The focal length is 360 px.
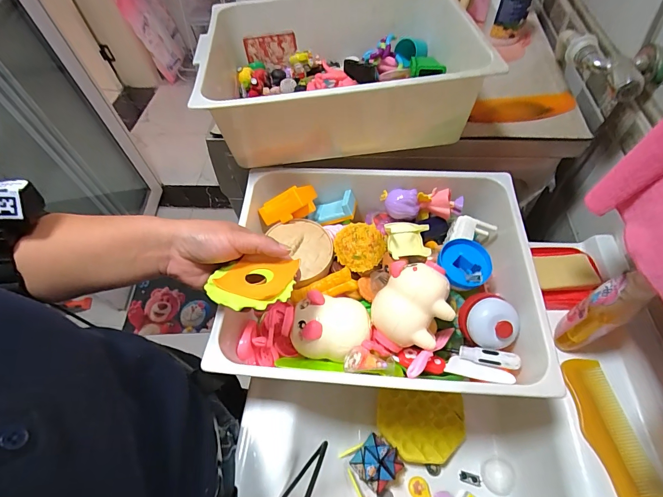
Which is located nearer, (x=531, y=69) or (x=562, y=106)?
(x=562, y=106)

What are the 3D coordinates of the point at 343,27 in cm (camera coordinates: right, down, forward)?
(2.0, -38.8, 62.4)

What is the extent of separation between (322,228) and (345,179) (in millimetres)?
80

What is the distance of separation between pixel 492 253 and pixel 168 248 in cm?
40.8

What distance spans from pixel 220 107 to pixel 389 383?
0.348 m

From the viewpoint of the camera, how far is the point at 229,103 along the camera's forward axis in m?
0.399

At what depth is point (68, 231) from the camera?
0.316 meters

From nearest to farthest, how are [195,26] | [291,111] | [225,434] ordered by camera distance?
[225,434] < [291,111] < [195,26]

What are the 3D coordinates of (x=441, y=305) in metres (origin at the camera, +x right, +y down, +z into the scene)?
(0.117, 0.061, 0.378)

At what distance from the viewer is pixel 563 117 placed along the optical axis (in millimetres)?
511

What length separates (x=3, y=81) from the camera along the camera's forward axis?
1030 mm

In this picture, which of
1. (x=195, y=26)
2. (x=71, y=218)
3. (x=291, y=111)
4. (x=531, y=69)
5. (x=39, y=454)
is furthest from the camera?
(x=195, y=26)

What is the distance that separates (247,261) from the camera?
1.166 ft

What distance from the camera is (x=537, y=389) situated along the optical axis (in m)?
0.343

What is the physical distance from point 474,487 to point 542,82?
64.6 centimetres

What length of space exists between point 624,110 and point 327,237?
18.12 inches

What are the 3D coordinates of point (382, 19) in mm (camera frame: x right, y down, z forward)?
(87, -392, 609)

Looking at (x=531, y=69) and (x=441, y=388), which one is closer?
(x=441, y=388)

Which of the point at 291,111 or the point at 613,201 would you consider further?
the point at 291,111

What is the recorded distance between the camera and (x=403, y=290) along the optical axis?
0.390m

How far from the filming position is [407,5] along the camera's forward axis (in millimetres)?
580

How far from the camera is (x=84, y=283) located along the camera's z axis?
12.77 inches

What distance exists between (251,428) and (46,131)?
1263 millimetres
